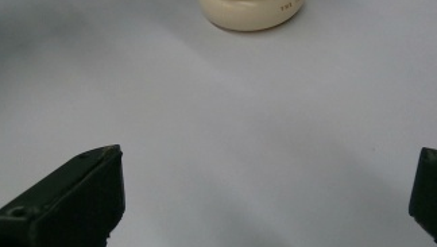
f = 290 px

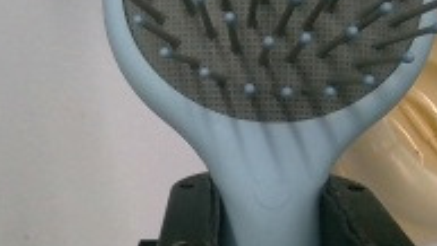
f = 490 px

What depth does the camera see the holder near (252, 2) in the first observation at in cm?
24.4
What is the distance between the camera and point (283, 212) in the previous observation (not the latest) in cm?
16.1
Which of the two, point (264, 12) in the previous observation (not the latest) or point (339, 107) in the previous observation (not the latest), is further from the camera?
point (264, 12) in the previous observation (not the latest)
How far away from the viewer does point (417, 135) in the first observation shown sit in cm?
17.5
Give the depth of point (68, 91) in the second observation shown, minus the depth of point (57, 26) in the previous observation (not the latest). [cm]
-4.7
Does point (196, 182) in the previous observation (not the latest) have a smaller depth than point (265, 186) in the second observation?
no
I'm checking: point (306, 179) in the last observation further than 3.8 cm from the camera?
yes
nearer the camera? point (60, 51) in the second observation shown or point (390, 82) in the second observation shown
point (390, 82) in the second observation shown
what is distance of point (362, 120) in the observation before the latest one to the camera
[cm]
19.0
